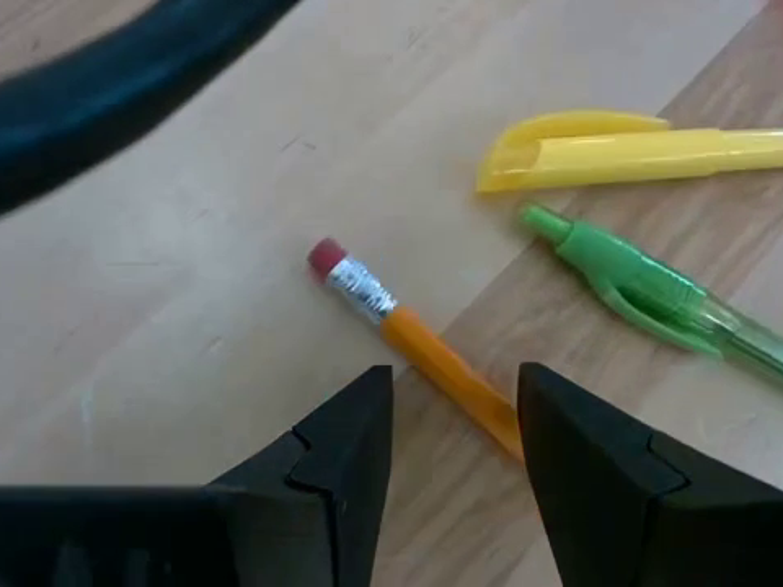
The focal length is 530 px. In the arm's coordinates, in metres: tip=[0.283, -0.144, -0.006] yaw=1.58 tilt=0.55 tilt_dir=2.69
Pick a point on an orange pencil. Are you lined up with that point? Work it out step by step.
Orange pencil: pixel (415, 341)
Where the gripper would land: (456, 390)
Error right in the picture ≈ -0.009 m
Error up in the picture ≈ 0.010 m
Picture right, in the arm's axes = (cos(yaw), sin(yaw)) = (cos(1.58), sin(1.58)) = (-0.009, 1.000)
Picture up, in the arm's axes = (-sin(yaw), cos(yaw)) = (-1.000, -0.009)
Move = error right * picture right + error up * picture up = -0.009 * (-0.009, 1.000) + 0.010 * (-1.000, -0.009) = (-0.010, -0.009) m
Goal = tip + move = (0.283, -0.144) + (-0.010, -0.009) = (0.273, -0.153) m
Distance to move = sqrt((-0.010)^2 + (-0.009)^2) = 0.013 m
Lined up (within 0.02 m)? 0.013 < 0.02, so yes
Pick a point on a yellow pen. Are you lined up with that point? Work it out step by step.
Yellow pen: pixel (702, 154)
Where the gripper would land: (456, 390)
Error right in the picture ≈ 0.060 m
Error up in the picture ≈ 0.055 m
Picture right, in the arm's axes = (cos(yaw), sin(yaw)) = (cos(1.58), sin(1.58)) = (-0.009, 1.000)
Picture up, in the arm's axes = (-sin(yaw), cos(yaw)) = (-1.000, -0.009)
Move = error right * picture right + error up * picture up = 0.060 * (-0.009, 1.000) + 0.055 * (-1.000, -0.009) = (-0.056, 0.060) m
Goal = tip + move = (0.283, -0.144) + (-0.056, 0.060) = (0.227, -0.084) m
Distance to move = sqrt((-0.056)^2 + 0.060^2) = 0.082 m
Lined up (within 0.02 m)? 0.082 >= 0.02, so no
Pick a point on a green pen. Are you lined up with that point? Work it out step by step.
Green pen: pixel (702, 318)
Where the gripper would land: (456, 390)
Error right in the picture ≈ 0.059 m
Error up in the picture ≈ 0.015 m
Picture right, in the arm's axes = (cos(yaw), sin(yaw)) = (cos(1.58), sin(1.58)) = (-0.009, 1.000)
Picture up, in the arm's axes = (-sin(yaw), cos(yaw)) = (-1.000, -0.009)
Move = error right * picture right + error up * picture up = 0.059 * (-0.009, 1.000) + 0.015 * (-1.000, -0.009) = (-0.016, 0.059) m
Goal = tip + move = (0.283, -0.144) + (-0.016, 0.059) = (0.267, -0.085) m
Distance to move = sqrt((-0.016)^2 + 0.059^2) = 0.061 m
Lined up (within 0.02 m)? 0.061 >= 0.02, so no
